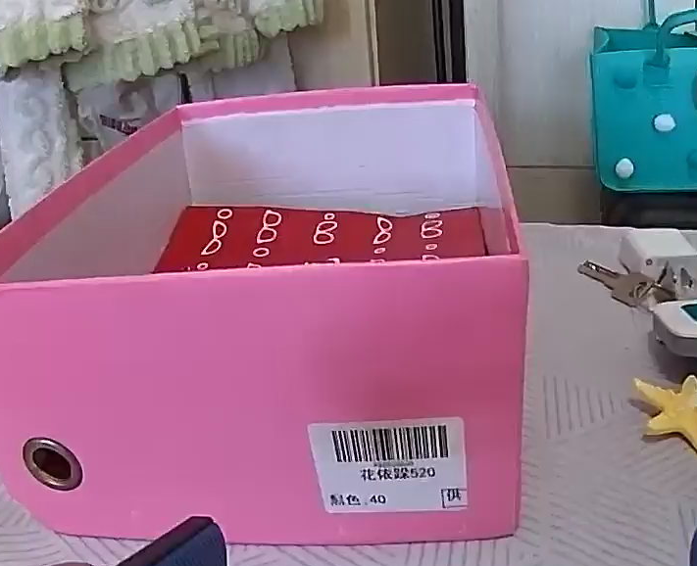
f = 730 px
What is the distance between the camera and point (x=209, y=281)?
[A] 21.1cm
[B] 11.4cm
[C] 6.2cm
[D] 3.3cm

A

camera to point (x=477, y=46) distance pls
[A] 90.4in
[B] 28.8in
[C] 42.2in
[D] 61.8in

C

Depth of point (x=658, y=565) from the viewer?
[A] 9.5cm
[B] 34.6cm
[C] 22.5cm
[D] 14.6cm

C

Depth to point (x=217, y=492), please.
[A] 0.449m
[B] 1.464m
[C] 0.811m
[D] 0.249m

D

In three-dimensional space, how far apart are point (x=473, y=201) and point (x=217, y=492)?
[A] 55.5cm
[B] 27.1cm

B

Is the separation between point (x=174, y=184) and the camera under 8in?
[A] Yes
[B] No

B

